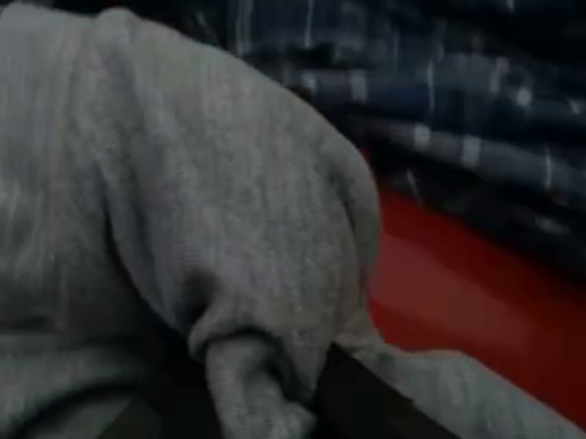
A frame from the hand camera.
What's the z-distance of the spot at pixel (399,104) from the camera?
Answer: About 24.4cm
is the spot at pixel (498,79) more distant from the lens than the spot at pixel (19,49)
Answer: Yes
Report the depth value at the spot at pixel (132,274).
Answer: About 9.6cm
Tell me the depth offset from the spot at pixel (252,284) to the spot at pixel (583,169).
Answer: About 15.5cm
